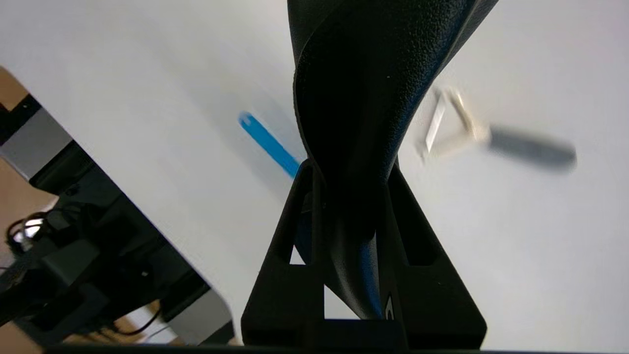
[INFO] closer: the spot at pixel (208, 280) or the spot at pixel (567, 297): spot at pixel (208, 280)
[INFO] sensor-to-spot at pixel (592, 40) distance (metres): 0.335
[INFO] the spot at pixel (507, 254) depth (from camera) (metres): 0.350
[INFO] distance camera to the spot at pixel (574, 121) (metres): 0.339
